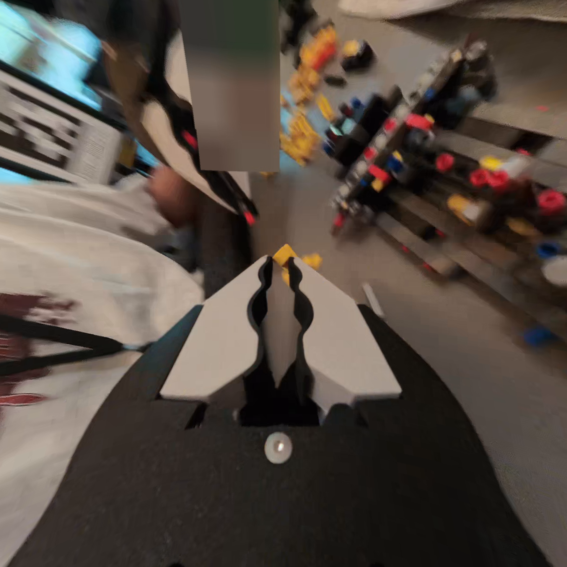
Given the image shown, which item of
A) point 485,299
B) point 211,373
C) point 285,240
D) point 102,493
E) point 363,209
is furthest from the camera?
point 285,240

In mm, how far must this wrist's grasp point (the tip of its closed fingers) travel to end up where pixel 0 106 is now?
802

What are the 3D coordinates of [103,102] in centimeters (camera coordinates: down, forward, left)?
(-115.2, 151.2, 114.2)

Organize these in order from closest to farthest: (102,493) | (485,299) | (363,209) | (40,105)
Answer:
(102,493), (485,299), (363,209), (40,105)

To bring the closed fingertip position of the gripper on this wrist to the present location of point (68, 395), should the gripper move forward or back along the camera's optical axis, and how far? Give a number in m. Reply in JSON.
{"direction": "forward", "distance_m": 0.086}

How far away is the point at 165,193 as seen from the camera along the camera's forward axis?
0.399m

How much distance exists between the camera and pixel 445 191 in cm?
12.7

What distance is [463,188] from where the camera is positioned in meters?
0.097

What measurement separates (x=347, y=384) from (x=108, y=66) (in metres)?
0.262

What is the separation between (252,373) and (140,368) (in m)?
0.033

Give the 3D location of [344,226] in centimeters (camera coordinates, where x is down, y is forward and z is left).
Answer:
(-4.2, 17.7, -4.6)

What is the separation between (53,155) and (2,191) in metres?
0.377

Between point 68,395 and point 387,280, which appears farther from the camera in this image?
point 68,395

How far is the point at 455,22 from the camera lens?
0.142 metres

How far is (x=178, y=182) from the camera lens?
389 mm

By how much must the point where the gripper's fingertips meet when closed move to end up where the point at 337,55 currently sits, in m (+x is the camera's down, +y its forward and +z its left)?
(-0.196, 0.068, -0.051)

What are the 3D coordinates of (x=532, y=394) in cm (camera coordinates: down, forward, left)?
(4.3, 9.3, -9.7)

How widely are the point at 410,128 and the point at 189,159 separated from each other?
135 mm

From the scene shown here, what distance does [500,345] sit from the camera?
102 mm

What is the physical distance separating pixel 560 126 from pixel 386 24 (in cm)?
16.6

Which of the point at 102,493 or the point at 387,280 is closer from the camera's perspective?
the point at 102,493

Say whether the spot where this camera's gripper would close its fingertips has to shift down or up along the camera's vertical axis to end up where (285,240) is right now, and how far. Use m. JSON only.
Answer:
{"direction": "up", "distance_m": 0.027}

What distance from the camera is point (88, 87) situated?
1.381 m

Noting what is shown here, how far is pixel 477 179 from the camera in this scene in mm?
90

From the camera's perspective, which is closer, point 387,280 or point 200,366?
point 200,366

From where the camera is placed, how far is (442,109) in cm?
12.5

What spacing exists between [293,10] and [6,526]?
0.585 metres
